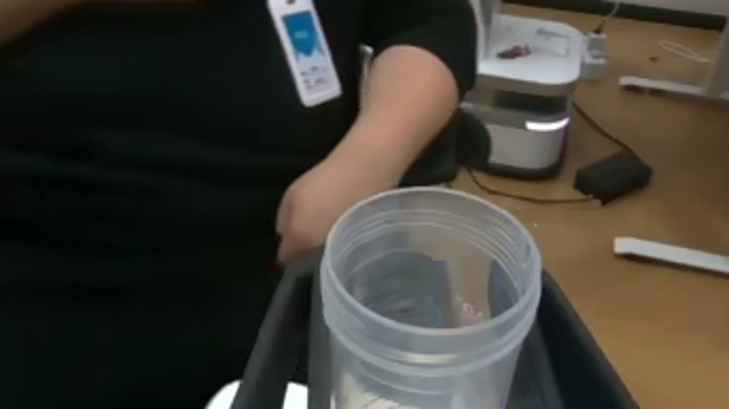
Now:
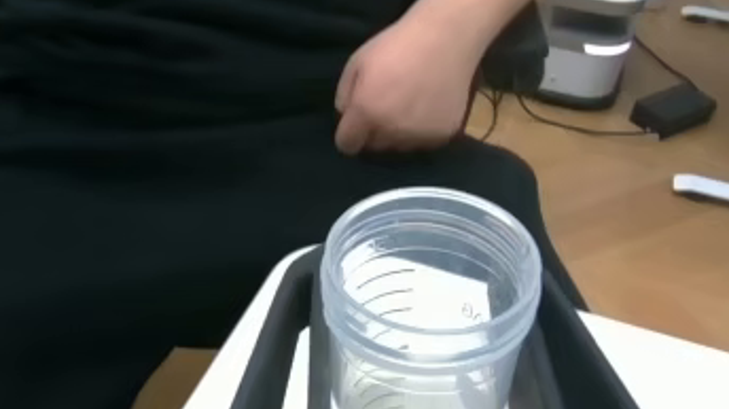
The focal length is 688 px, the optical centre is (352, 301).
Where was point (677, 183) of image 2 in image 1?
[617, 246]
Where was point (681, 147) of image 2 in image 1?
[622, 211]
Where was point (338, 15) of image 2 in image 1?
[274, 153]
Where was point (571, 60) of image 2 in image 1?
[515, 136]
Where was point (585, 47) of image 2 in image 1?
[527, 124]
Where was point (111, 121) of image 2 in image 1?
[85, 253]
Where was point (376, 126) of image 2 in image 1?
[310, 248]
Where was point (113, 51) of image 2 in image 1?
[86, 196]
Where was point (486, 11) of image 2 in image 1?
[398, 149]
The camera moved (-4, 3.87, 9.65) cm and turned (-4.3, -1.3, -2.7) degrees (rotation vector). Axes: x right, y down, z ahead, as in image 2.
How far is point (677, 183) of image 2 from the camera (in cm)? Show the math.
Same point in image 1: (617, 246)
Lens distortion: small
Without the rotation = (617, 246) rotated by (4.3, 1.3, 2.7) degrees = (641, 206)
Parallax in x = 641 − 677 = -36 px
Pixels from centre = 641 − 352 = 289 px
Depth = (focal length × move right − pixels from centre × move ahead) ÷ parallax = (688 × (-4) − 289 × 9.65) ÷ (-36) = (-2752 − 2788.85) ÷ (-36) = -5540.85 ÷ (-36) = 153.9 cm
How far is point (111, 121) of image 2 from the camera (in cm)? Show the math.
Same point in image 1: (85, 253)
Lens distortion: small
Without the rotation = (85, 253) rotated by (4.3, 1.3, 2.7) degrees = (104, 189)
Parallax in y = 189 − 121 = 68 px
Pixels from centre = 189 − 301 = -112 px
Depth = (focal length × move down − pixels from centre × move ahead) ÷ parallax = (688 × 3.87 − (-112) × 9.65) ÷ 68 = (2662.56 − (-1080.8)) ÷ 68 = 3743.36 ÷ 68 = 55.0 cm
